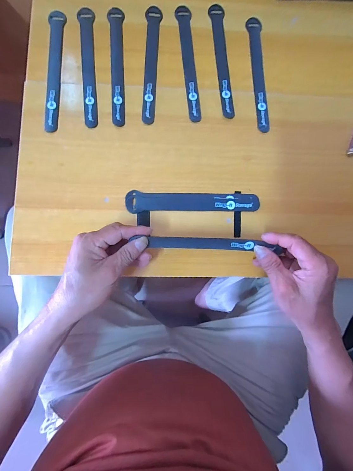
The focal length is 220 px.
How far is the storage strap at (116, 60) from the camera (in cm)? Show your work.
Edge pixels: (116, 7), (115, 126)
Physical size ≈ 18.8 cm
Size in pixels = sqrt((116 - 115)^2 + (126 - 7)^2) = 119 px
Depth = focal length * physical size / size in pixels = 220 * 18.8 / 119 = 34.8 cm
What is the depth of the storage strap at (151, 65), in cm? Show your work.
Edge pixels: (154, 5), (150, 124)
Physical size ≈ 19.1 cm
Size in pixels = sqrt((154 - 150)^2 + (124 - 5)^2) = 119 px
Depth = focal length * physical size / size in pixels = 220 * 19.1 / 119 = 35.3 cm
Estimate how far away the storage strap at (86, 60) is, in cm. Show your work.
Edge pixels: (85, 7), (89, 128)
Physical size ≈ 18.9 cm
Size in pixels = sqrt((89 - 85)^2 + (128 - 7)^2) = 121 px
Depth = focal length * physical size / size in pixels = 220 * 18.9 / 121 = 34.4 cm
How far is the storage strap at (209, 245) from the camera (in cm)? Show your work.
Edge pixels: (147, 241), (283, 248)
Physical size ≈ 18.2 cm
Size in pixels = sqrt((283 - 147)^2 + (248 - 241)^2) = 136 px
Depth = focal length * physical size / size in pixels = 220 * 18.2 / 136 = 29.4 cm
